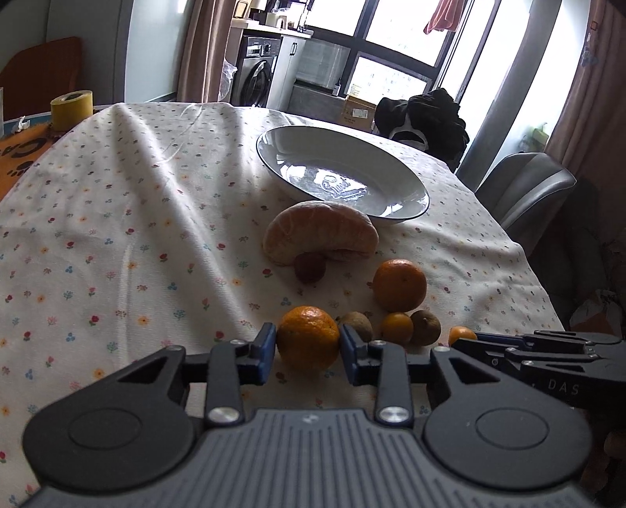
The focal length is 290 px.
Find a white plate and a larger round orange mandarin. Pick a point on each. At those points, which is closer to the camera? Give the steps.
White plate: at (312, 163), depth ~ 36.2 cm
Larger round orange mandarin: at (307, 334), depth ~ 14.2 cm
Comparison: 14.2 < 36.2
Answer: larger round orange mandarin
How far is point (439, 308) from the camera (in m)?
0.25
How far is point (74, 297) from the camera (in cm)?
15.6
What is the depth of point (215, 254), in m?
0.22
